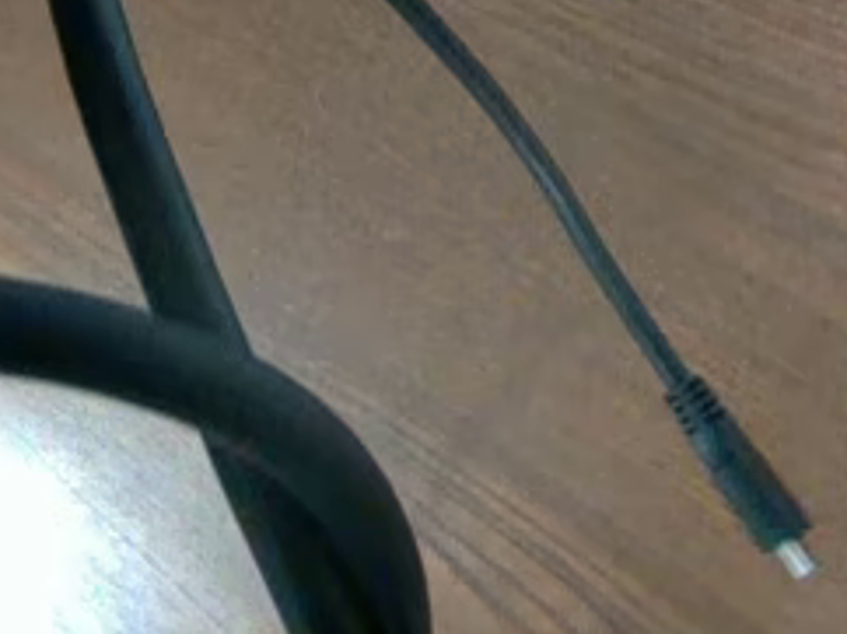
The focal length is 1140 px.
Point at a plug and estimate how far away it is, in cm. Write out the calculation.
Location: (743, 474)
Endpoints: (678, 387), (815, 574)
Apparent span = √((815 − 678)² + (574 − 387)²) = 232 px
Physical span ≈ 6.8 cm
Depth = focal length × physical span / apparent span = 1140 × 6.8 / 232 = 33.4 cm
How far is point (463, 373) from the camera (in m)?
0.39
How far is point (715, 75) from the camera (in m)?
0.36
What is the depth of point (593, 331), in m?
0.37
